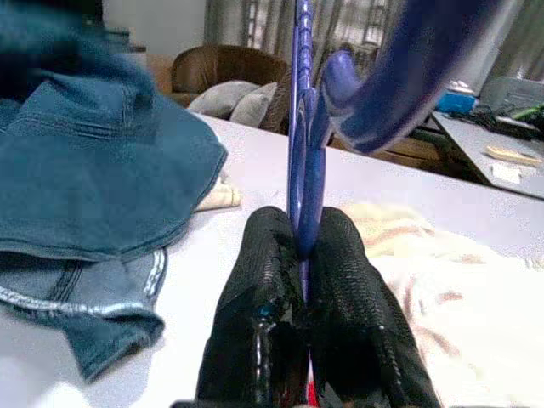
range to the point at 215,162 = 41.2 cm
the point at 141,186 range from camera = 31.9 cm
distance from the point at 70,110 to the point at 215,162 = 16.3 cm
the point at 205,133 minus the point at 70,110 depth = 13.2 cm
Euclidean the point at 205,133–the point at 427,226 = 28.1 cm
